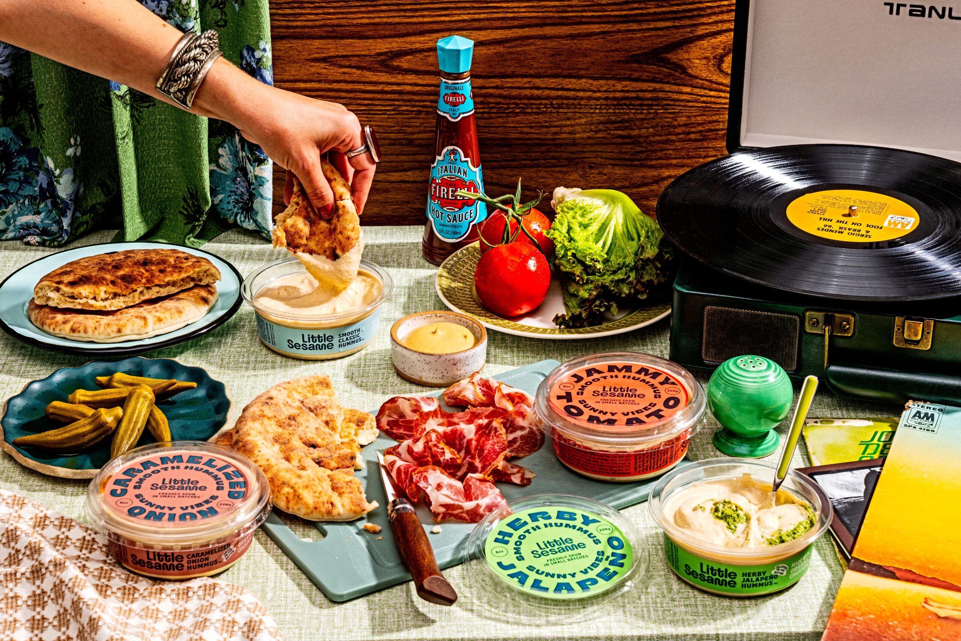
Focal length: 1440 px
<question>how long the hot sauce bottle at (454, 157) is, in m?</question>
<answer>0.202 meters</answer>
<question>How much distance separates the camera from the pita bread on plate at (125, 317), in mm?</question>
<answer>1127 millimeters</answer>
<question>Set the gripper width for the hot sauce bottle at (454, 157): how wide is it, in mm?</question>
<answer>39 millimeters</answer>
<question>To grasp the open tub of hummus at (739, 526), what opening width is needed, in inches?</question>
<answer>4.2 inches</answer>
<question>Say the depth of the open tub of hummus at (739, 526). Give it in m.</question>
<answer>0.895 meters</answer>
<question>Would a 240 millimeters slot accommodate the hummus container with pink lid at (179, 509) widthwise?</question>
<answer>Yes</answer>
